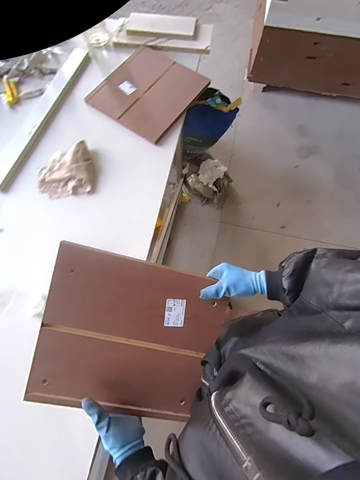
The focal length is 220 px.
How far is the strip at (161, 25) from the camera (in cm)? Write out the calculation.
Edge pixels: (126, 22), (195, 27)
Physical size ≈ 29.1 cm
Size in pixels = √((195 - 126)² + (27 - 22)²) = 69 px
Distance = focal length · physical size / size in pixels = 220 · 29.1 / 69 = 92.8 cm
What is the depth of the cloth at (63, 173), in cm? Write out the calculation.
Edge pixels: (79, 140), (78, 195)
Physical size ≈ 18.1 cm
Size in pixels = √((79 - 78)² + (195 - 140)²) = 55 px
Distance = focal length · physical size / size in pixels = 220 · 18.1 / 55 = 72.4 cm
